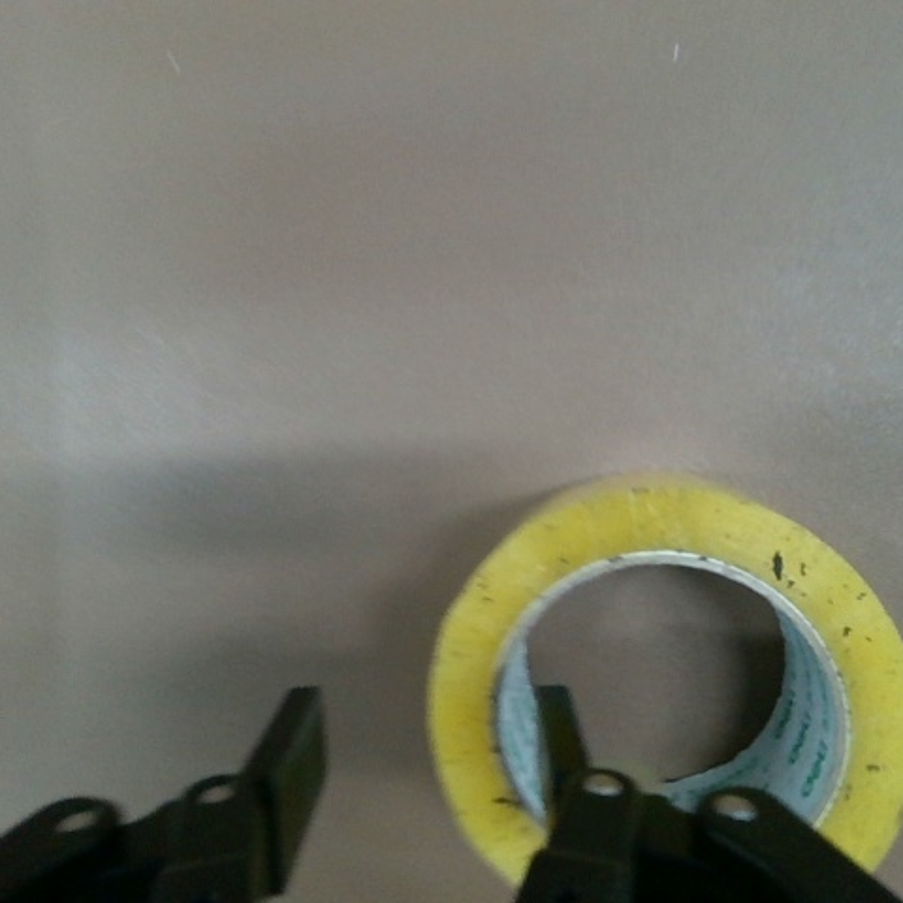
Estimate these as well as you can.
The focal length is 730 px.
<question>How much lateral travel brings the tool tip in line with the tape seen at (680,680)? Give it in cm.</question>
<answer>right: 6.8</answer>
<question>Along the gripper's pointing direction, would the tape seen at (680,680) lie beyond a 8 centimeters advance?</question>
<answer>No</answer>
